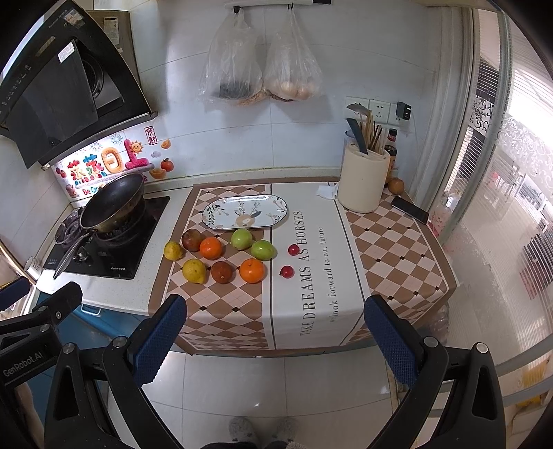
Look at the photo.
(1) Depth estimate for the cream cylindrical utensil holder at column 363, row 183, please.
(1) 60.3 centimeters
(2) 128.7 centimeters
Solution: (1) 60.3 centimeters
(2) What's the distance between the black phone at column 410, row 209 and the plate at column 277, row 209?
(1) 49.5 centimeters
(2) 33.6 centimeters
Solution: (1) 49.5 centimeters
(3) Where along the depth axis is pixel column 293, row 242, counting from the camera?
(1) 35.6 centimeters
(2) 60.8 centimeters
Solution: (2) 60.8 centimeters
(4) In this image, which is closer: the plate at column 277, row 209 or pixel column 294, row 169?
(1) pixel column 294, row 169
(2) the plate at column 277, row 209
Solution: (2) the plate at column 277, row 209
(5) Check: the black phone at column 410, row 209 nearer than 40 centimeters to camera?
(1) Yes
(2) No
Solution: (2) No
